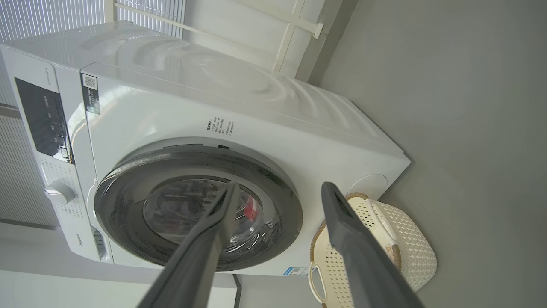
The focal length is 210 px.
Out of the point at column 111, row 161 and the QR sticker near column 89, row 81, closest to the camera is the QR sticker near column 89, row 81.
Seen from the camera, of the point at column 89, row 49 and the point at column 241, row 14 the further one is the point at column 241, row 14.
From the look of it, the point at column 278, row 206 is five hundred ten millimetres from the camera.
As the crow flies, the dark control panel near column 45, row 119 to the QR sticker near column 89, row 81 is one hundred thirty-one millimetres.
The dark control panel near column 45, row 119 appears at a camera distance of three hundred sixty-five millimetres.
The 3D distance between the point at column 306, row 213 and the point at column 500, row 131 comes to four hundred fifty millimetres.
Between the point at column 306, row 213 and the point at column 500, row 131, the one that lies farther from the camera is the point at column 306, row 213.
The distance from the camera to the point at column 160, row 161 is three hundred eighty-four millimetres.
